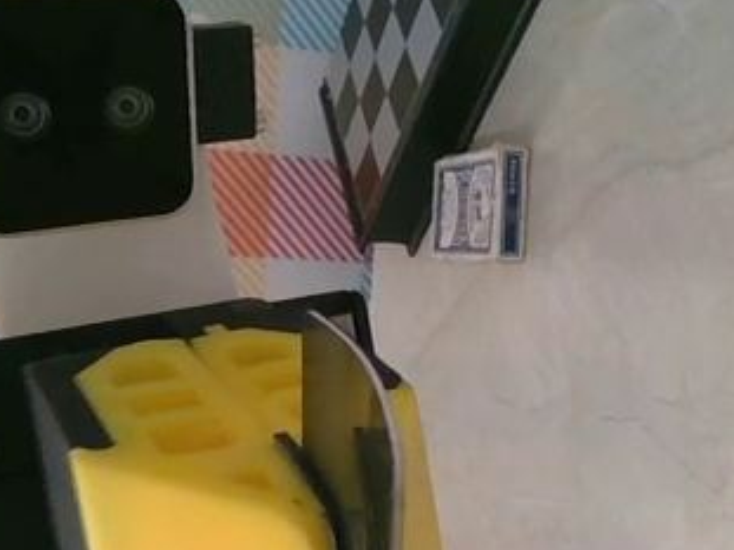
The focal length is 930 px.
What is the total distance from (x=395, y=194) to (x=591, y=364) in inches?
8.63

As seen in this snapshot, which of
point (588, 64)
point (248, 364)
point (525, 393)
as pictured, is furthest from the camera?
point (525, 393)

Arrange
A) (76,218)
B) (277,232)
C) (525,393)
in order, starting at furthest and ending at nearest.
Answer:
(277,232), (525,393), (76,218)

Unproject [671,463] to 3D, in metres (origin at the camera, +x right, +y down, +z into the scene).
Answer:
(0.135, 0.084, 0.405)

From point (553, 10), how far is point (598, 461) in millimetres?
246

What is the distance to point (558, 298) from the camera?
1.641 feet

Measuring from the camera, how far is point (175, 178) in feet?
0.589

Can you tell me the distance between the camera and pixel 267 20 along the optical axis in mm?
780

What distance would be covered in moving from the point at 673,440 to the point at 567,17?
235 mm

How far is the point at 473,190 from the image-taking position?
561mm

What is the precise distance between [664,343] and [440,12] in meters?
0.254

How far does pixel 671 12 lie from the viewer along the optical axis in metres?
0.424

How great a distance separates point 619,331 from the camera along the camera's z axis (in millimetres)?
447

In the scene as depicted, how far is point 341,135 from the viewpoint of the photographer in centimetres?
72.7

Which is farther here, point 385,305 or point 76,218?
point 385,305

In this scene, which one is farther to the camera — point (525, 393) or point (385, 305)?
point (385, 305)

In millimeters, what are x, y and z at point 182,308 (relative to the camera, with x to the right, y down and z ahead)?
(-36, 7, 185)

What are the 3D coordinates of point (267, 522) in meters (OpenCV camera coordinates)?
(-0.012, 0.030, 0.109)

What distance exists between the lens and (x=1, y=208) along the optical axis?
16.7 cm

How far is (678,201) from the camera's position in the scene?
412 mm

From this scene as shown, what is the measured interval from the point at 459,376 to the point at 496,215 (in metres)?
0.127

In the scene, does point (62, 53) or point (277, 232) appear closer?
point (62, 53)

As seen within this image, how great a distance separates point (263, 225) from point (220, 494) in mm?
690
